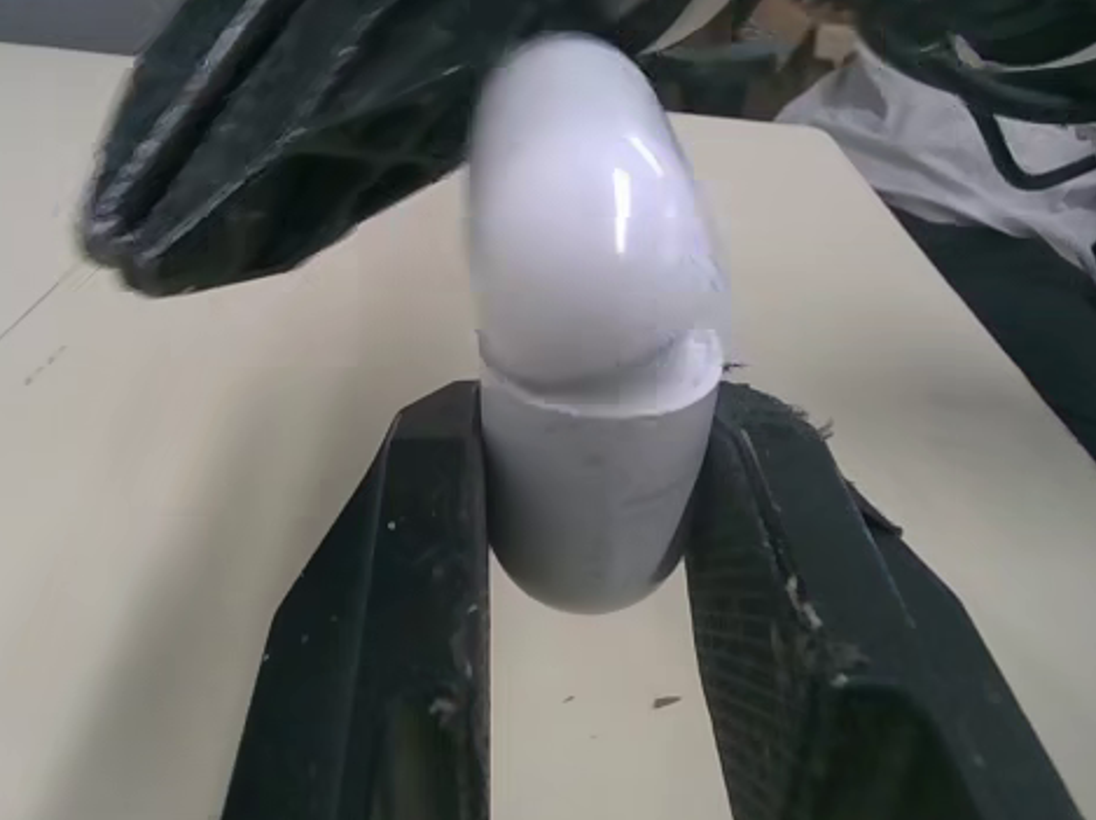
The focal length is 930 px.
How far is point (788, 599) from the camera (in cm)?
6.2
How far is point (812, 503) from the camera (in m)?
0.07
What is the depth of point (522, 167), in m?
0.07
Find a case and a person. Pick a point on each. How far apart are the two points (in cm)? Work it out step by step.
Case: at (592, 377), depth ≈ 6.9 cm
Person: at (926, 146), depth ≈ 93.9 cm
Gap across the image ≈ 46.5 cm
Depth gap = 93.9 − 6.9 = 87.0 cm
Total distance = √(gap across the image² + depth gap²) = √(46.5² + 87.0²) = 98.6 cm
